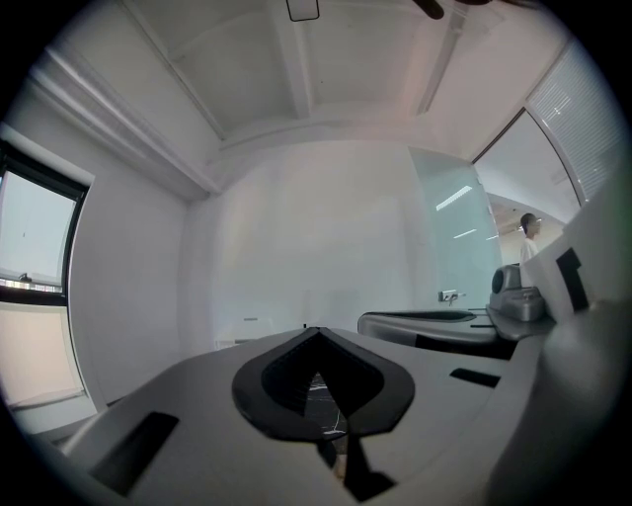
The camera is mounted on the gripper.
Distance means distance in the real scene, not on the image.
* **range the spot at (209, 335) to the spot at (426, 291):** 1.89 m
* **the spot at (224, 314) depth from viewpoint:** 1.12 m
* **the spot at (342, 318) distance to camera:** 1.02 m
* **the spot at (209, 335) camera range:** 1.10 m
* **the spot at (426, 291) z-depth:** 0.98 m
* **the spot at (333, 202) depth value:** 1.18 m
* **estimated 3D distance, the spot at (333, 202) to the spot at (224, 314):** 1.33 m
